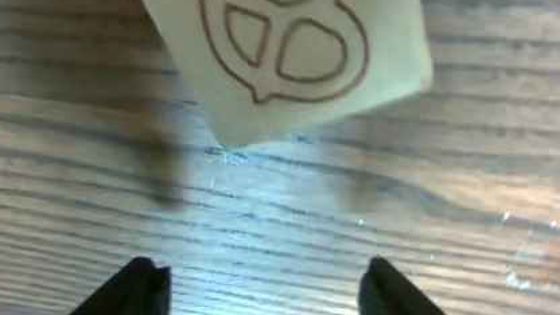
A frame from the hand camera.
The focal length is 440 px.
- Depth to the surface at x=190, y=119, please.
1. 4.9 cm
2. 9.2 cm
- 2
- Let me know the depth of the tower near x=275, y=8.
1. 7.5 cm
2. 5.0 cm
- 2
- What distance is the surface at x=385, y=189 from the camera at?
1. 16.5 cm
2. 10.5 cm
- 2
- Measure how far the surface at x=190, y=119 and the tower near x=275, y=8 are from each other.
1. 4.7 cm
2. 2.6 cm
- 1
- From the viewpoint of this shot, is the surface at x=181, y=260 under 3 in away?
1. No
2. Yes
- 1
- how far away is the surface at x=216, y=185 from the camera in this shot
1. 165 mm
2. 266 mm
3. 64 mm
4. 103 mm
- 4
